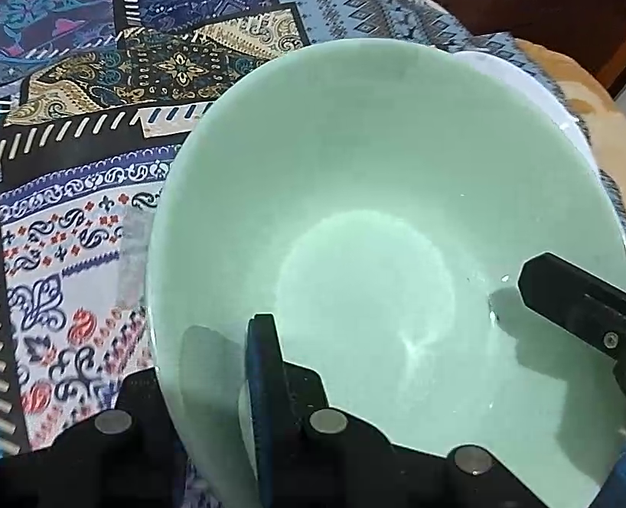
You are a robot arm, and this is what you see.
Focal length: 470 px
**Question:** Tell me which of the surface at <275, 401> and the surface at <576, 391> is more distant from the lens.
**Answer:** the surface at <576, 391>

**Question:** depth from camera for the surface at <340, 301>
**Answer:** 149 mm

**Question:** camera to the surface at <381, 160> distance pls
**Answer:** 153 mm

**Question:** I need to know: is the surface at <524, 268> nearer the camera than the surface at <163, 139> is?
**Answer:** yes

